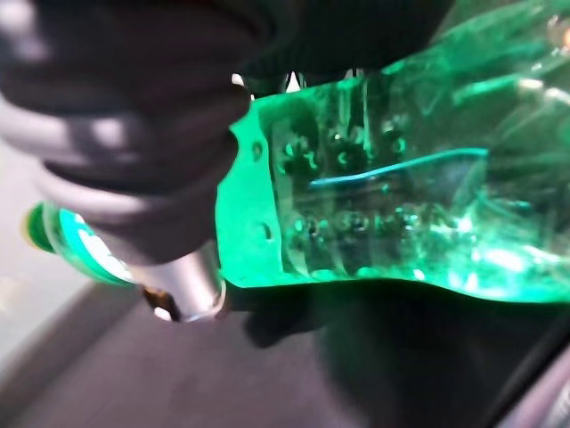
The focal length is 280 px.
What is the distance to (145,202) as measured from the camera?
0.210 ft

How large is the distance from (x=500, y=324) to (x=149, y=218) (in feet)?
0.453

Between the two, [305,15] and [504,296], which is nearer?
[305,15]

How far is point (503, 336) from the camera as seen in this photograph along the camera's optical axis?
0.112 m

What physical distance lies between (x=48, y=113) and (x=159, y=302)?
6.8 centimetres

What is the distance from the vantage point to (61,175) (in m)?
0.060

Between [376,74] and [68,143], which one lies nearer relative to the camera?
[68,143]

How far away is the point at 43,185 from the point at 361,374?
0.138 metres

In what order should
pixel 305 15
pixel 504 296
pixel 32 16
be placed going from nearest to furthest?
1. pixel 32 16
2. pixel 305 15
3. pixel 504 296

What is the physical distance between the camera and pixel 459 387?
0.111 meters

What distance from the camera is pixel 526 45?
75mm

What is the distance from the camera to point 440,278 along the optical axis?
0.096 m

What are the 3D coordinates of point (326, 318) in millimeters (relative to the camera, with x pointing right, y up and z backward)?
(30, -50, -156)

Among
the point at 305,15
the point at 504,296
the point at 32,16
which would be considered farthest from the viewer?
the point at 504,296

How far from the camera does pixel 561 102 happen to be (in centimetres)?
7.2

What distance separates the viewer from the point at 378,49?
0.263ft

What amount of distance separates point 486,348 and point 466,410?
2.5 cm

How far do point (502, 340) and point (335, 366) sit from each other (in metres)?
0.071

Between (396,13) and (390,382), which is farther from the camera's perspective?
(390,382)

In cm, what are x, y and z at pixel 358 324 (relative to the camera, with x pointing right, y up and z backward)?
(4.4, -4.9, -14.2)

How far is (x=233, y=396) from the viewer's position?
0.156 m

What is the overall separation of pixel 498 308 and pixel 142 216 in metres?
0.141

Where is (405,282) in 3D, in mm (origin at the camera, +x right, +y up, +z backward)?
(67, -27, -140)
